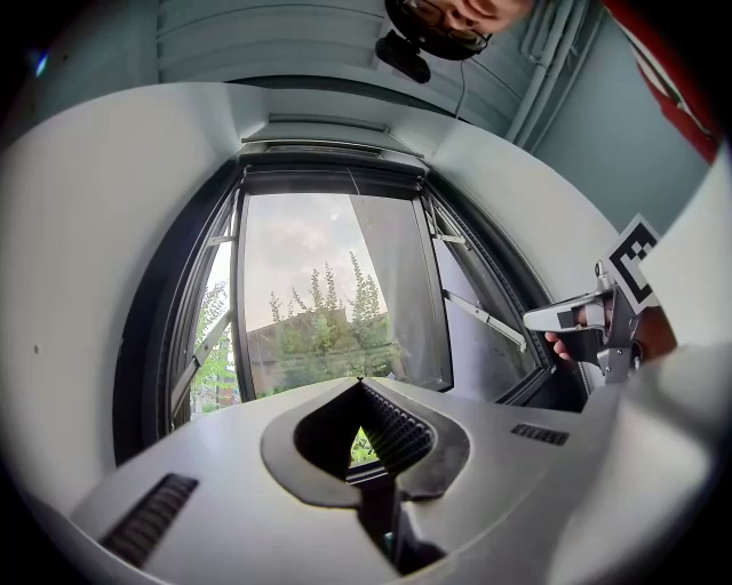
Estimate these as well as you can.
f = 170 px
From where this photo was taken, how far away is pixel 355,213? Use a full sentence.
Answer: From where the picture was taken, pixel 355,213 is about 60.5 cm away.
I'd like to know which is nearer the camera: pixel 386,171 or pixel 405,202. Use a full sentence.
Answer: When pixel 386,171 and pixel 405,202 are compared by distance to the camera, the closer is pixel 386,171.
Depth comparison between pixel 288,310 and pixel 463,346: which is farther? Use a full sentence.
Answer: Between pixel 288,310 and pixel 463,346, the object deeper in the scene is pixel 463,346.
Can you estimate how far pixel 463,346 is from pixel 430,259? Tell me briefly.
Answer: Pixel 430,259 and pixel 463,346 are 36.1 cm apart.
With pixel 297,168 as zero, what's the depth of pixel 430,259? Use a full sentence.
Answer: Subtracting the depth of pixel 297,168 from that of pixel 430,259 gives 14.0 cm.
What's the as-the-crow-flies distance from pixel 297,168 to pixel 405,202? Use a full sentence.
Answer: The actual distance between pixel 297,168 and pixel 405,202 is close to 44.6 cm.
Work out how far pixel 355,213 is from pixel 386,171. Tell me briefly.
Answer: The estimated distance from pixel 386,171 to pixel 355,213 is 20.0 cm.
